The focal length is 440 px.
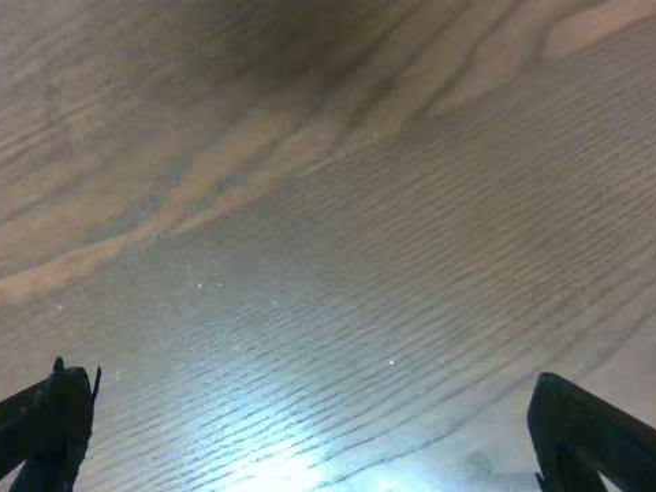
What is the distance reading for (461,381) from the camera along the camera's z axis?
0.826 ft

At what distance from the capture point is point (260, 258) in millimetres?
244

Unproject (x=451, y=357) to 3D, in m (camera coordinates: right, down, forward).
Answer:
(0.069, 0.062, 0.251)

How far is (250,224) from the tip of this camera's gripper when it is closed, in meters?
0.159

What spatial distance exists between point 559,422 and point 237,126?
204mm

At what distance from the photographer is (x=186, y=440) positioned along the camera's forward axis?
0.249m

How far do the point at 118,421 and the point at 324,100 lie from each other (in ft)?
0.703

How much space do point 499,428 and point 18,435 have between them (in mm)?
247

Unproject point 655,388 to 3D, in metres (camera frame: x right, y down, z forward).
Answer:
(0.184, 0.080, 0.256)

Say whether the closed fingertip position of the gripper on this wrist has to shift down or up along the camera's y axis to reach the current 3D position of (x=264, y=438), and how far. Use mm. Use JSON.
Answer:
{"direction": "down", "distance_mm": 74}

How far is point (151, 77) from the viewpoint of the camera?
0.773 feet

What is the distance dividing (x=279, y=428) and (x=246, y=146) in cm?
15.8

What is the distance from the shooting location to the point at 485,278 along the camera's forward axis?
0.248 m

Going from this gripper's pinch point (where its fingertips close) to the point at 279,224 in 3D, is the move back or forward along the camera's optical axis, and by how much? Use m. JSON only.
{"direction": "forward", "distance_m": 0.148}

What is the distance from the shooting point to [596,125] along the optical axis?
0.804ft

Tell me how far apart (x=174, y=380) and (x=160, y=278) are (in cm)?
5.9

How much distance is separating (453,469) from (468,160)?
174mm

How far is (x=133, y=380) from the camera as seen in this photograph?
0.806 ft

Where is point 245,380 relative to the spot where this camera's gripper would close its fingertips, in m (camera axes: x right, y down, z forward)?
(-0.042, 0.041, 0.153)

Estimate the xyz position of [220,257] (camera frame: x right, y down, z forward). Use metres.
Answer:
(-0.060, 0.006, 0.243)

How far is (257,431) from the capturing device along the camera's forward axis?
250 millimetres

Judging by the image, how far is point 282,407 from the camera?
249 millimetres
